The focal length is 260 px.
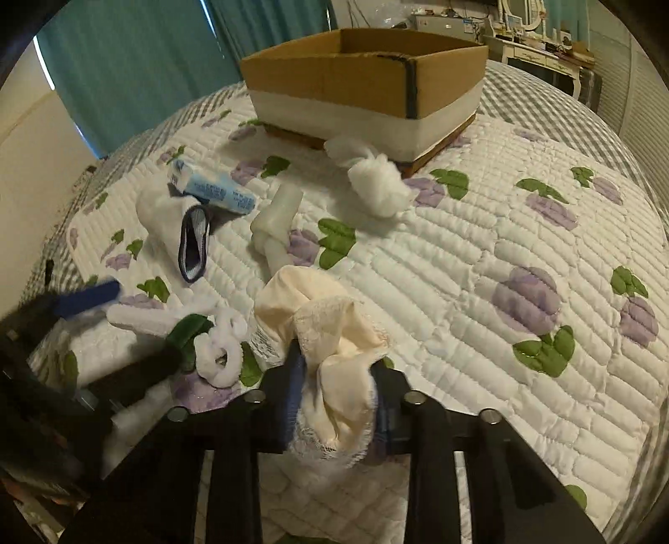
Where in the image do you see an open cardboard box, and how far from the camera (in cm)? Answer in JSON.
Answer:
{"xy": [364, 80], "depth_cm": 14.3}

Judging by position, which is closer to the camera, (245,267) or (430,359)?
(430,359)

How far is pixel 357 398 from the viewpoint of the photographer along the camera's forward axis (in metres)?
0.086

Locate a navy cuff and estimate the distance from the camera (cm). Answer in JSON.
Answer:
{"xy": [176, 222], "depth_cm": 17.0}

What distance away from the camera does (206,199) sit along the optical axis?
0.180 m

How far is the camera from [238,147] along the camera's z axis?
0.965ft

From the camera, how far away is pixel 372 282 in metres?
0.154

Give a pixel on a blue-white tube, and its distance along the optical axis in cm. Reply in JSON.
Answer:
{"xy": [213, 188], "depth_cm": 18.0}

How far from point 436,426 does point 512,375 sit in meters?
0.083

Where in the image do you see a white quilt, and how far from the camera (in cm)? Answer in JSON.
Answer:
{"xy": [481, 234], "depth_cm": 15.0}

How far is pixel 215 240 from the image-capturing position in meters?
0.209

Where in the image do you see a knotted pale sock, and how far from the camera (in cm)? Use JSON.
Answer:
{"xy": [276, 222], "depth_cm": 18.1}

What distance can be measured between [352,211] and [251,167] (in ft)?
0.476

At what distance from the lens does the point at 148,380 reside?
0.262ft

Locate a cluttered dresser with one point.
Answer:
(540, 46)

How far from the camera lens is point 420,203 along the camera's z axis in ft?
0.584

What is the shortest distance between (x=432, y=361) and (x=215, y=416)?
4.21 inches

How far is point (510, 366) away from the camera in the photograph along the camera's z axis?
0.368 feet

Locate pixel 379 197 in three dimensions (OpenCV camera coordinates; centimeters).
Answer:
(2.9, -5.4, 15.9)

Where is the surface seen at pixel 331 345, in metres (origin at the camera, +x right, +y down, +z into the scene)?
(-0.001, 0.026, 0.101)

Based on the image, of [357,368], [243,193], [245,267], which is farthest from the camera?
[243,193]

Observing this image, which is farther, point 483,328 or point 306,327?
point 483,328

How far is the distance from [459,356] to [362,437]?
2.87 inches
